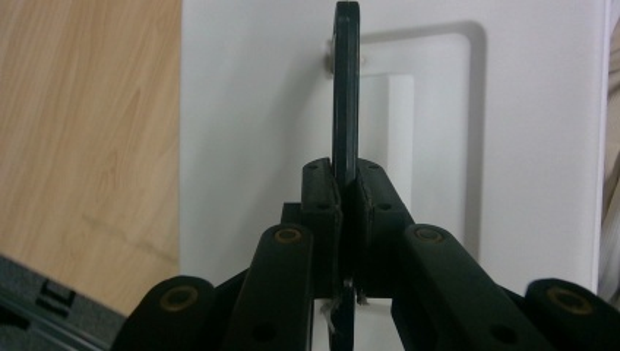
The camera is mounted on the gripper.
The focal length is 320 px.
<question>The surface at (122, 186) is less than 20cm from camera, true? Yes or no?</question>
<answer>No</answer>
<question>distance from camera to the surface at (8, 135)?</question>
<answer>35.6cm</answer>
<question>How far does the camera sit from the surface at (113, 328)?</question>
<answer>110.2cm</answer>
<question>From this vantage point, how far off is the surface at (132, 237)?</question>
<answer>34.6cm</answer>
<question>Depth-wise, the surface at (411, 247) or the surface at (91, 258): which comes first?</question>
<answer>The surface at (411, 247)</answer>
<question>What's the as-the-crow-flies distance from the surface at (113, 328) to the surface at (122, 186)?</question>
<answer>103.9cm</answer>
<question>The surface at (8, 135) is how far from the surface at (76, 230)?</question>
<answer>13.4cm</answer>
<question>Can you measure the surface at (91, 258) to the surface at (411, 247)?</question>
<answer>39.4cm</answer>
